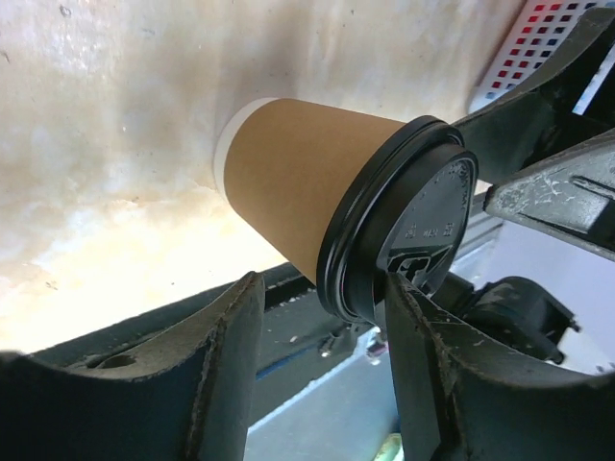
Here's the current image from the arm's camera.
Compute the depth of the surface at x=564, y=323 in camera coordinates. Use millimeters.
356

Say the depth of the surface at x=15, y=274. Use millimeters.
159

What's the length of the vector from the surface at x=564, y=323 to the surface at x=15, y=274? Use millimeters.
396

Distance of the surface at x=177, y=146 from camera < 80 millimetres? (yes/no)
No.

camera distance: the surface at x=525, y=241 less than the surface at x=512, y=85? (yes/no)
No.

